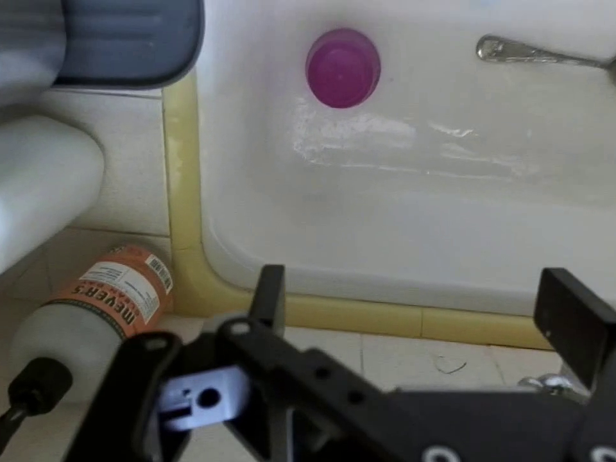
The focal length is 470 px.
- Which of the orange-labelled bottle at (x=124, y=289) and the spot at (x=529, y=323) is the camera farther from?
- The farther one is the spot at (x=529, y=323).
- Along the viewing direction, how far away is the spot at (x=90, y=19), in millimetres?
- About 277 millimetres from the camera.
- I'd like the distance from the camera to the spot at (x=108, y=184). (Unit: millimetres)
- The depth is 368 millimetres.
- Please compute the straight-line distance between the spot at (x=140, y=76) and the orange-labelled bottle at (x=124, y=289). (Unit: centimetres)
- Approximately 14.0 centimetres.
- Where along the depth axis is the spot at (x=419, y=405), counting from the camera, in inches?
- It's 3.5 inches away.
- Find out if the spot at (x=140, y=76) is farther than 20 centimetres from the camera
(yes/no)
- yes
